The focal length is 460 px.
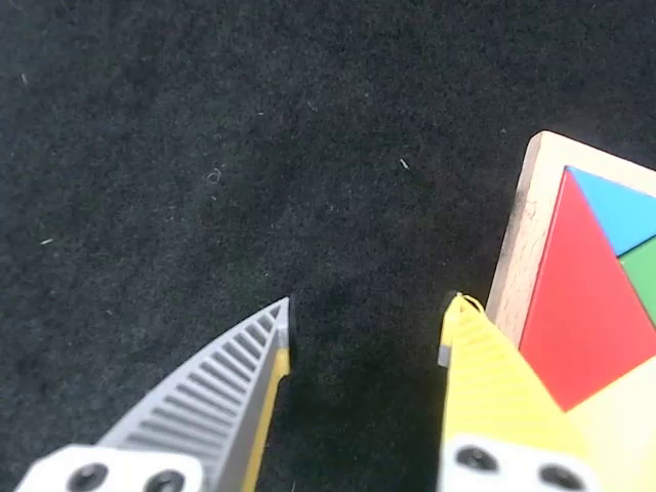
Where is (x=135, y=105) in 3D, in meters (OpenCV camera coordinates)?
(-0.059, -0.044, 0.153)

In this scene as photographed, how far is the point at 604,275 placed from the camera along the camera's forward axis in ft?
0.51

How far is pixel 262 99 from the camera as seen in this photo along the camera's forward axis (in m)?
0.16

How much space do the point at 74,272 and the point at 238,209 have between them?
5.3cm

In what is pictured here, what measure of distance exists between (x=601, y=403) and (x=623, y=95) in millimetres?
112

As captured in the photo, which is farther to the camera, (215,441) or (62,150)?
(62,150)

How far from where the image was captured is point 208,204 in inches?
5.96

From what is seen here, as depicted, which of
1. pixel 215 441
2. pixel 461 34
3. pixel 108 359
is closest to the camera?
pixel 215 441

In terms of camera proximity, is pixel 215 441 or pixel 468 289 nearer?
pixel 215 441

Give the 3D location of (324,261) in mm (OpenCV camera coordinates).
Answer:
(2, 7, 153)

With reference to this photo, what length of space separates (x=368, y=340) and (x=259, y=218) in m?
0.05

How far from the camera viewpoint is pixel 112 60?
0.504 feet

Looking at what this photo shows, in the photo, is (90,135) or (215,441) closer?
(215,441)

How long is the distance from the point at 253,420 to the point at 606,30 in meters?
0.19

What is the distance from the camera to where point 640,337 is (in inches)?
6.09

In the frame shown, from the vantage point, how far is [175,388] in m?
0.10

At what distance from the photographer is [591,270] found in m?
0.16

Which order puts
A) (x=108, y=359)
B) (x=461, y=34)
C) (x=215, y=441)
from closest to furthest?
(x=215, y=441), (x=108, y=359), (x=461, y=34)

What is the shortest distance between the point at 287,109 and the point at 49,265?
0.296 feet

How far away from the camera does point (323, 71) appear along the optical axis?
16.2cm

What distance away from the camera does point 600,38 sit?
17.7 centimetres

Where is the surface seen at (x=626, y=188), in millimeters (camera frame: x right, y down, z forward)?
(107, -18, 162)

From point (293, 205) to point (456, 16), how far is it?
0.09 m
